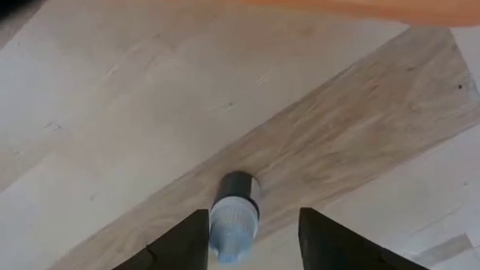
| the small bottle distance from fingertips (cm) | 1.1 |
